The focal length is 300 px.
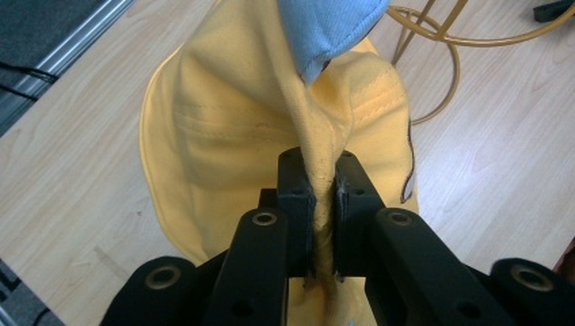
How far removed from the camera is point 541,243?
326 mm

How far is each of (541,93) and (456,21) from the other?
0.442 feet

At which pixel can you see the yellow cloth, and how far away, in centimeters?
(224, 128), 14.2 centimeters

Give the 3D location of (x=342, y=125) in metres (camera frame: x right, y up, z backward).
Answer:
(0.018, 0.013, -0.099)

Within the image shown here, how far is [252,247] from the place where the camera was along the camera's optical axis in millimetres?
64

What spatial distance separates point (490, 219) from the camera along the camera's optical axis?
0.332m

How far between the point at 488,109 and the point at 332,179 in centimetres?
35.6

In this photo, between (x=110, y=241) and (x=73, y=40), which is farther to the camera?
(x=73, y=40)

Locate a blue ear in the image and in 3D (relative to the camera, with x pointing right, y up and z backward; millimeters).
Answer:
(326, 26), at (11, 38, -82)

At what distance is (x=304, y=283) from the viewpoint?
90mm

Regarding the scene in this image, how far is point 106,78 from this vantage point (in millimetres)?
377

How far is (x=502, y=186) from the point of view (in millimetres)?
338

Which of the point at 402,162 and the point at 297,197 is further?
the point at 402,162

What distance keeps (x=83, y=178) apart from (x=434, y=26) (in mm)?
475

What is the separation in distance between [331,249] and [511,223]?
344 mm

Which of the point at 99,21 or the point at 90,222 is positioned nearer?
the point at 90,222

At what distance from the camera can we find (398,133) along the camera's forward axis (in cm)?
14.1

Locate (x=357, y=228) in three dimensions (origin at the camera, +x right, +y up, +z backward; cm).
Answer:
(1.9, -1.8, -8.1)

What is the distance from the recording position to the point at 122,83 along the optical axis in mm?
374
